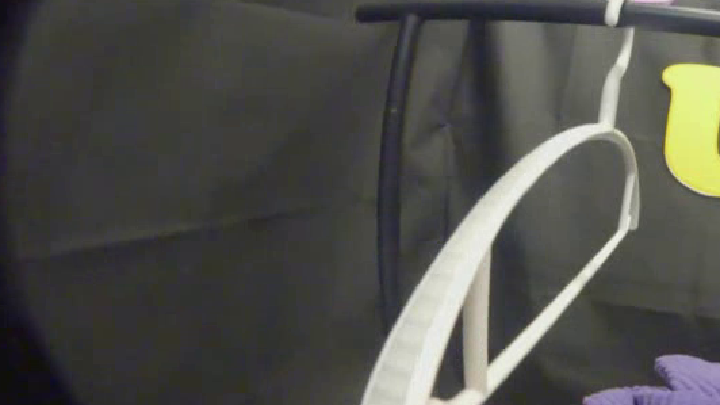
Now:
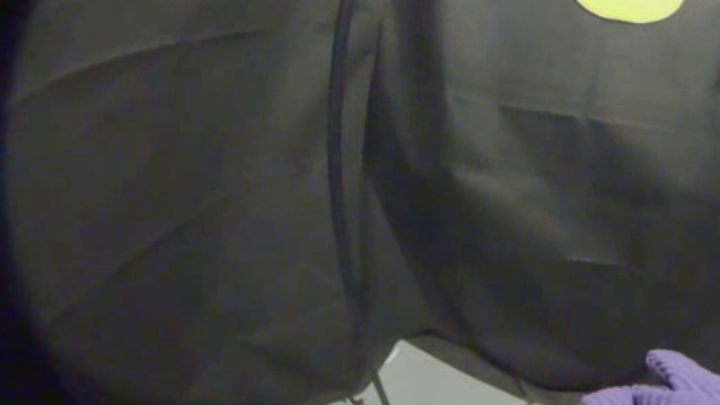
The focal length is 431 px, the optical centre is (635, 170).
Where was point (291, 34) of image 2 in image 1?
[333, 216]
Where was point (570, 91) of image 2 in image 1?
[674, 286]
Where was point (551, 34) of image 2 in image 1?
[648, 218]
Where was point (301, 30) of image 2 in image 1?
[345, 210]
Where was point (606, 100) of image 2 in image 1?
[718, 295]
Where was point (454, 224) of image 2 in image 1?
out of view
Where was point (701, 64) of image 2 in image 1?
out of view
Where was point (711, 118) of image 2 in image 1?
out of view
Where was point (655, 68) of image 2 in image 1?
out of view
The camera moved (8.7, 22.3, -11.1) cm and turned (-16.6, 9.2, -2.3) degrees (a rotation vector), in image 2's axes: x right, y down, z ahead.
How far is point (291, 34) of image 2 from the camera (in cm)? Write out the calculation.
Same point in image 1: (333, 216)
Lens distortion: too large to triangulate
Depth: about 65.3 cm
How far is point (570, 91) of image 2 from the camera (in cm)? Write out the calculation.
Same point in image 1: (674, 286)
Lens distortion: too large to triangulate
Depth: about 98.5 cm
